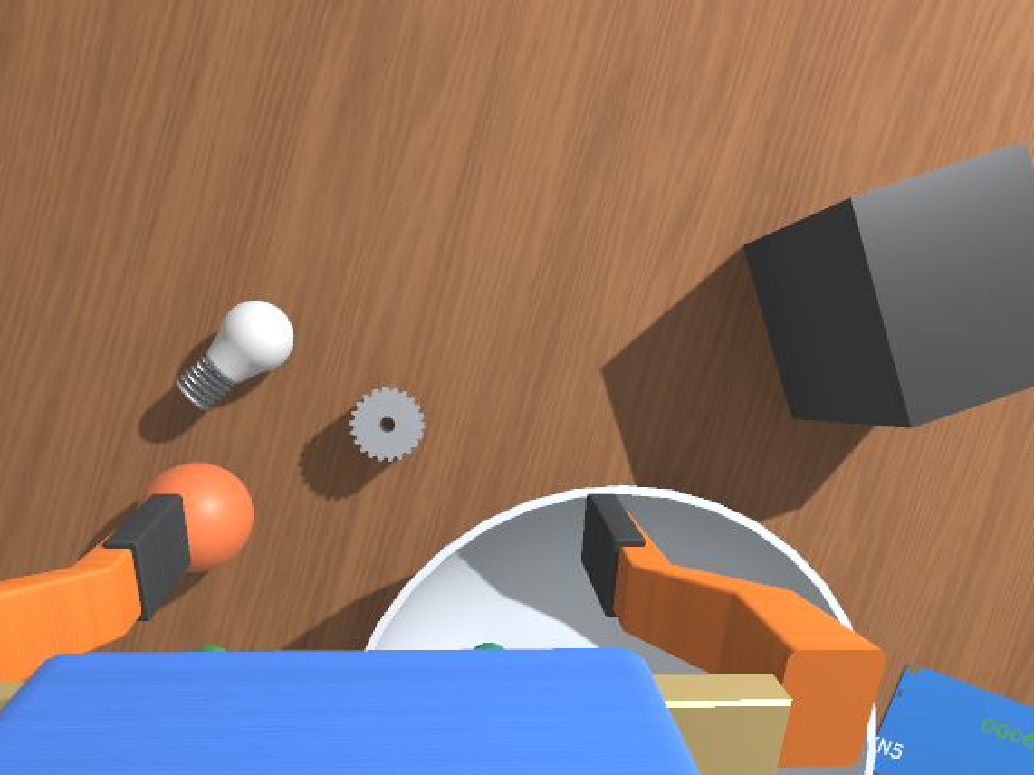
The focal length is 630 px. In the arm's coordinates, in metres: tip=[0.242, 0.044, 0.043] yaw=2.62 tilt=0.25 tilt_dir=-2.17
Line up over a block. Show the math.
Block: pixel (906, 296)
Where the gripper would land: (403, 460)
Gap right in the picture ≈ 0.168 m
Gap up in the picture ≈ 0.063 m
Picture right, in the arm's axes = (cos(yaw), sin(yaw)) = (cos(2.62), sin(2.62)) = (-0.867, 0.498)
Picture up, in the arm's axes = (-sin(yaw), cos(yaw)) = (-0.498, -0.867)
Move = gap right * picture right + gap up * picture up = 0.168 * (-0.867, 0.498) + 0.063 * (-0.498, -0.867) = (-0.177, 0.029) m
Goal = tip + move = (0.242, 0.044) + (-0.177, 0.029) = (0.065, 0.073) m
Length of the move = sqrt((-0.177)^2 + 0.029^2) = 0.179 m
Already lined up (within 0.02 m)? 0.179 >= 0.02, so no
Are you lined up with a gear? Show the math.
Gear: pixel (373, 430)
Where the gripper would land: (403, 460)
Gap right in the picture ≈ -0.011 m
Gap up in the picture ≈ 0.015 m
Picture right, in the arm's axes = (cos(yaw), sin(yaw)) = (cos(2.62), sin(2.62)) = (-0.867, 0.498)
Picture up, in the arm's axes = (-sin(yaw), cos(yaw)) = (-0.498, -0.867)
Move = gap right * picture right + gap up * picture up = -0.011 * (-0.867, 0.498) + 0.015 * (-0.498, -0.867) = (0.002, -0.018) m
Goal = tip + move = (0.242, 0.044) + (0.002, -0.018) = (0.244, 0.026) m
Length of the move = sqrt(0.002^2 + (-0.018)^2) = 0.018 m
Lined up (within 0.02 m)? 0.018 < 0.02, so yes
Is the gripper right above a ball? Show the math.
Ball: pixel (209, 511)
Where the gripper would land: (403, 460)
Gap right in the picture ≈ -0.069 m
Gap up in the picture ≈ -0.014 m
Picture right, in the arm's axes = (cos(yaw), sin(yaw)) = (cos(2.62), sin(2.62)) = (-0.867, 0.498)
Picture up, in the arm's axes = (-sin(yaw), cos(yaw)) = (-0.498, -0.867)
Move = gap right * picture right + gap up * picture up = -0.069 * (-0.867, 0.498) + (-0.014) * (-0.498, -0.867) = (0.067, -0.022) m
Goal = tip + move = (0.242, 0.044) + (0.067, -0.022) = (0.309, 0.022) m
Length of the move = sqrt(0.067^2 + (-0.022)^2) = 0.071 m
Lined up (within 0.02 m)? 0.071 >= 0.02, so no
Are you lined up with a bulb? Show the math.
Bulb: pixel (239, 352)
Where the gripper would land: (403, 460)
Gap right in the picture ≈ -0.061 m
Gap up in the picture ≈ 0.044 m
Picture right, in the arm's axes = (cos(yaw), sin(yaw)) = (cos(2.62), sin(2.62)) = (-0.867, 0.498)
Picture up, in the arm's axes = (-sin(yaw), cos(yaw)) = (-0.498, -0.867)
Move = gap right * picture right + gap up * picture up = -0.061 * (-0.867, 0.498) + 0.044 * (-0.498, -0.867) = (0.031, -0.069) m
Goal = tip + move = (0.242, 0.044) + (0.031, -0.069) = (0.273, -0.025) m
Length of the move = sqrt(0.031^2 + (-0.069)^2) = 0.076 m
Lined up (within 0.02 m)? 0.076 >= 0.02, so no
